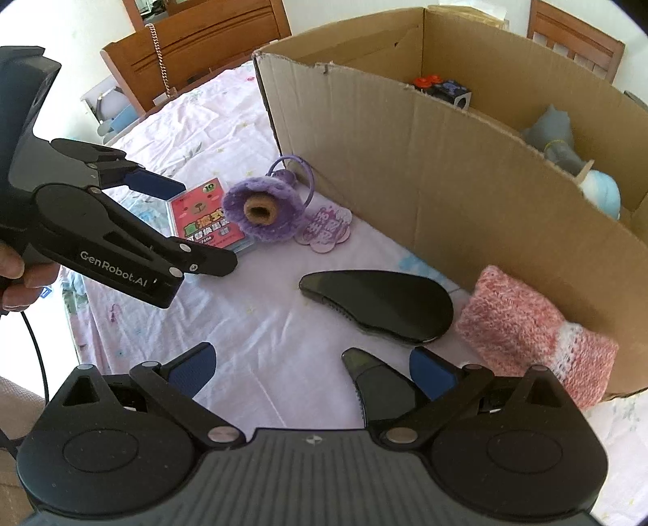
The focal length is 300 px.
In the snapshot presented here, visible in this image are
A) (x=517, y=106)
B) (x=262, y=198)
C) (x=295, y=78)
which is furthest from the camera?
(x=517, y=106)

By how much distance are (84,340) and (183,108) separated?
0.313 m

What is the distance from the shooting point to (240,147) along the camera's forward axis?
10.21 inches

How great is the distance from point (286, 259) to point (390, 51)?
0.214 m

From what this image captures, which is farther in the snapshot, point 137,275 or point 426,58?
point 426,58

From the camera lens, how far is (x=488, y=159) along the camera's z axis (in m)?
0.088

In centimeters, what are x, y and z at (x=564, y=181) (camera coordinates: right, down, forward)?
(7.9, -3.1, 6.7)

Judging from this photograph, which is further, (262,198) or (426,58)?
(426,58)

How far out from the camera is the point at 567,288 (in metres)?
0.093

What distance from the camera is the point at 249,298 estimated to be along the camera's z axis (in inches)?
7.16

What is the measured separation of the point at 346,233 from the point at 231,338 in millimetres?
97

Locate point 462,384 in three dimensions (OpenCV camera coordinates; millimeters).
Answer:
(43, 31, 76)

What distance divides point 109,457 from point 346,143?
158 mm

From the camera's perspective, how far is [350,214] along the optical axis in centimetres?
19.8

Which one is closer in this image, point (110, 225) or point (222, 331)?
point (110, 225)

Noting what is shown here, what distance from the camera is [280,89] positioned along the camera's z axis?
148 mm

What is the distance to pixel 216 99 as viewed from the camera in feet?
1.056

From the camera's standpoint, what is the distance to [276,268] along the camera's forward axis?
0.190 metres

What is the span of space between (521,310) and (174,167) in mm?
295

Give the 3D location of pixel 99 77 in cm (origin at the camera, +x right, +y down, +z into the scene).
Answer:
(-111.5, -104.7, 100.1)

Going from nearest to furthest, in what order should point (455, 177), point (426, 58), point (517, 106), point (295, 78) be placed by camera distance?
point (455, 177), point (295, 78), point (517, 106), point (426, 58)

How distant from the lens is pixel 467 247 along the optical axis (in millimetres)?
132

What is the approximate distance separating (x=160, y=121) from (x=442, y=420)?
0.426 metres
